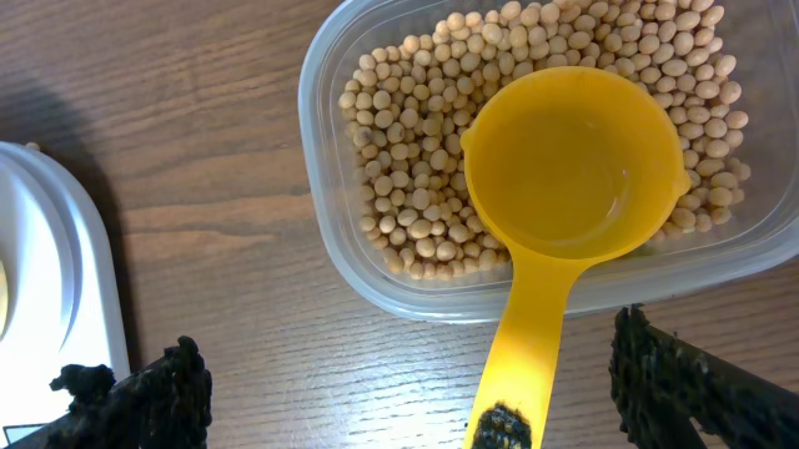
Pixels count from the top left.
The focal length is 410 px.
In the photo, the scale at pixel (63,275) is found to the left of the gripper.
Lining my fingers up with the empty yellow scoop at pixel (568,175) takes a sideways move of 2.5 inches right.
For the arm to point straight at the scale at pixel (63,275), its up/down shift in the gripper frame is 1.5 inches down.
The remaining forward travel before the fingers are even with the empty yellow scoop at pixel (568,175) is 2.7 inches.
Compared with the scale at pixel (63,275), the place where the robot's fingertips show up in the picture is lower.
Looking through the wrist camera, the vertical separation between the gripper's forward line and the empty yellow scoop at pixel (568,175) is 1.0 inches up.
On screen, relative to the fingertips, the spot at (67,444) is lower.
